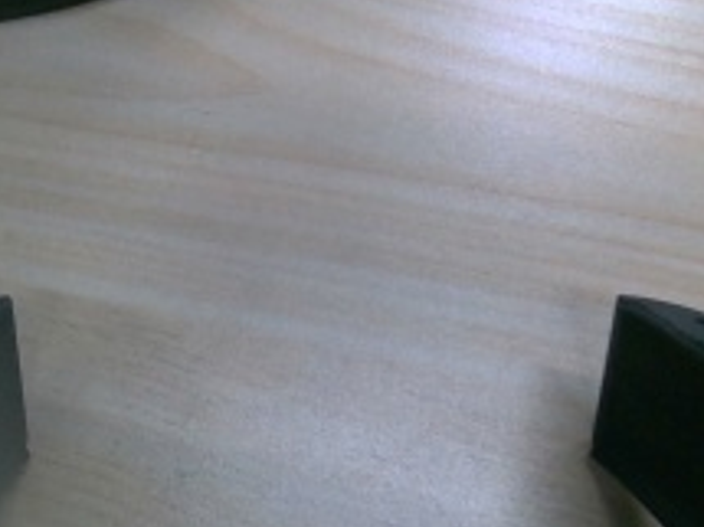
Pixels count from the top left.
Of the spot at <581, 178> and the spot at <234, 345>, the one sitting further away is the spot at <581, 178>.
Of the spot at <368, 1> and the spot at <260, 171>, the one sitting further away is the spot at <368, 1>.
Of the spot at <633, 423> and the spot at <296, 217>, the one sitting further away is the spot at <296, 217>.
